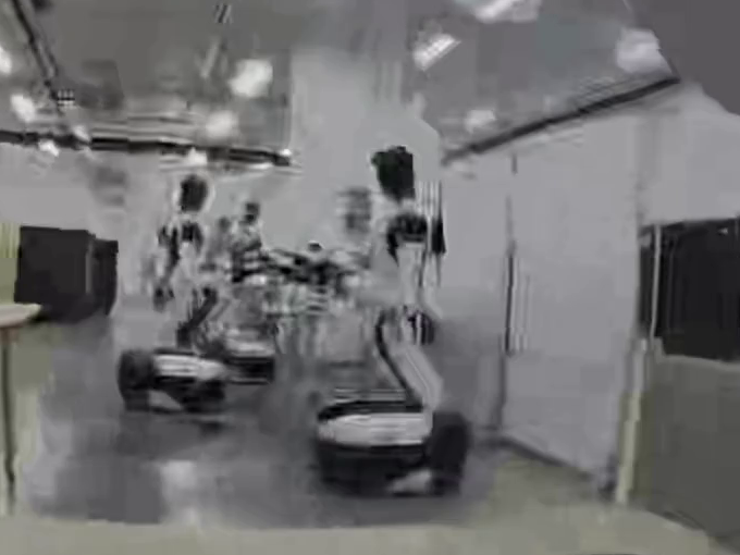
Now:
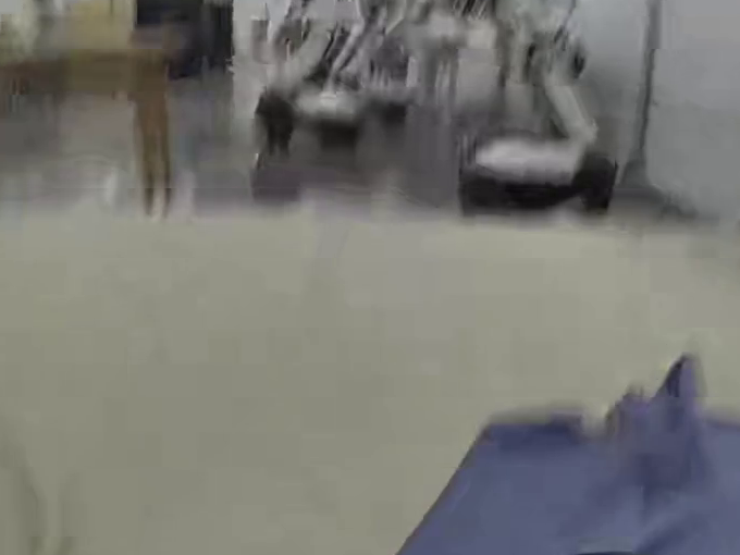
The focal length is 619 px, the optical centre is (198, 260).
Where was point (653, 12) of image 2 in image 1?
[511, 261]
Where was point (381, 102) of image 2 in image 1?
[245, 361]
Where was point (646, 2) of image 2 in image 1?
[506, 251]
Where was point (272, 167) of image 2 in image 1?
[132, 425]
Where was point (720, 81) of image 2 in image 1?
[576, 330]
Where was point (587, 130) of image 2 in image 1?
[435, 396]
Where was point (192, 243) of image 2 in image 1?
out of view
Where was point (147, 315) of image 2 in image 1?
out of view
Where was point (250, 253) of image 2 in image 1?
out of view
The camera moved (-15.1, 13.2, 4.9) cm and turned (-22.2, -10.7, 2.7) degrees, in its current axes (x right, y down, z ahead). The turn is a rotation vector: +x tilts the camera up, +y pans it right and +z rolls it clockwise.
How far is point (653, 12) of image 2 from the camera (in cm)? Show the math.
Same point in image 1: (511, 261)
Lens distortion: too large to triangulate
Depth ≈ 263.9 cm
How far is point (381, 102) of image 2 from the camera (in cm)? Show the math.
Same point in image 1: (245, 361)
Lens distortion: too large to triangulate
Depth ≈ 464.4 cm
